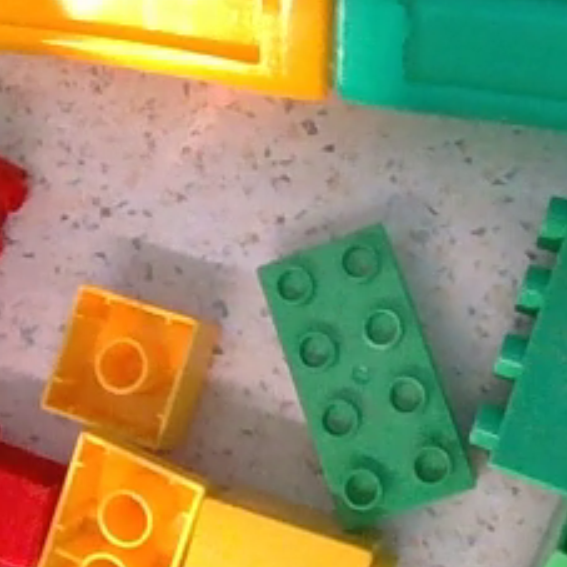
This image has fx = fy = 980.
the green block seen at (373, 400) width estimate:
3.1 cm
